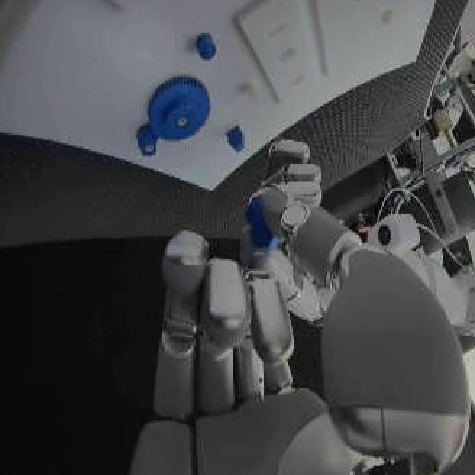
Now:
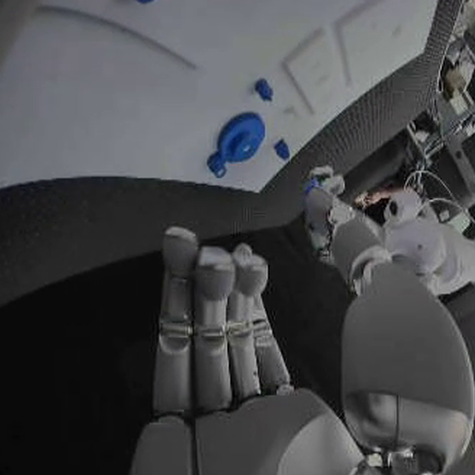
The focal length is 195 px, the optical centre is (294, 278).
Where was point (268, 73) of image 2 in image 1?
[215, 27]
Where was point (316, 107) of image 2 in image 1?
[281, 93]
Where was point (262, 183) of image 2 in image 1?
[215, 180]
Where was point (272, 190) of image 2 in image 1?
[228, 190]
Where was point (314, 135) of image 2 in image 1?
[281, 132]
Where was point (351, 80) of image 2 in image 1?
[327, 68]
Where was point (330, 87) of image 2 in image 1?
[300, 69]
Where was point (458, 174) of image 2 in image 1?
[436, 213]
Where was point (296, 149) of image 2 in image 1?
[256, 146]
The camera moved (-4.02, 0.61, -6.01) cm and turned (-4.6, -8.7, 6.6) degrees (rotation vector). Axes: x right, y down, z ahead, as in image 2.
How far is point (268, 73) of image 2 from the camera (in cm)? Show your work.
Match in image 1: (215, 27)
Lens distortion: too large to triangulate
Depth by eye ≈ 15.3 cm
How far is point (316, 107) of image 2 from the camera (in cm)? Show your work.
Match in image 1: (281, 93)
Lens distortion: too large to triangulate
Depth by eye ≈ 24.1 cm
